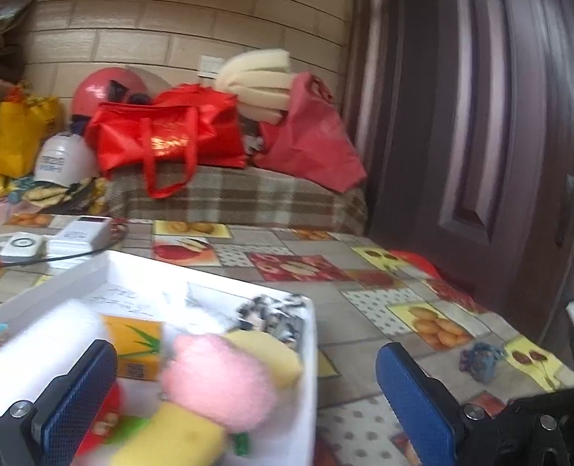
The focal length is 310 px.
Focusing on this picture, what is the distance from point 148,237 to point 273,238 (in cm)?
26.6

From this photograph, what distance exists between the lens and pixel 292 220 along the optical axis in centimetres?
87.1

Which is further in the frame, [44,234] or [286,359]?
[44,234]

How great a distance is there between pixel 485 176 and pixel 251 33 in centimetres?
95.8

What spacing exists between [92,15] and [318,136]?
942 mm

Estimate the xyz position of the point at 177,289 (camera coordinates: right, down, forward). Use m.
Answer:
(-0.122, 0.062, 0.327)

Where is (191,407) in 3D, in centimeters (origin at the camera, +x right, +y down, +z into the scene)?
(-5.5, 10.4, 15.9)

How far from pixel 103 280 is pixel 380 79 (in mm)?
1013

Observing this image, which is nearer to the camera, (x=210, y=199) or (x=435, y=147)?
(x=210, y=199)

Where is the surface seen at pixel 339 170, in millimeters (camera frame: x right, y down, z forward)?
(148, -175, 854)

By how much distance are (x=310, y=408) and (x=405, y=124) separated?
0.96m

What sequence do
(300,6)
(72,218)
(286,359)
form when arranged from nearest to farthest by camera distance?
(286,359) → (72,218) → (300,6)

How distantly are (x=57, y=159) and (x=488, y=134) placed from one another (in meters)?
1.24

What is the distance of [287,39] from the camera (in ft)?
3.55

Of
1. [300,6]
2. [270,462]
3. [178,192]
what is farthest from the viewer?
[300,6]

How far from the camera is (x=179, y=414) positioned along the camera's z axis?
0.15m

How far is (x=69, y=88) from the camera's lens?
2.690ft

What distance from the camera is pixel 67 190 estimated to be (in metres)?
0.69

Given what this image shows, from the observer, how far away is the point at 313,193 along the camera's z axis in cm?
86.4

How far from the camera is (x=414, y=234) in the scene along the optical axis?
1.03 m

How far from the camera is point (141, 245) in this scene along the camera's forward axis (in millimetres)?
494

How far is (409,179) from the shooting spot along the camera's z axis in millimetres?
986

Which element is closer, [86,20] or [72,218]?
[72,218]
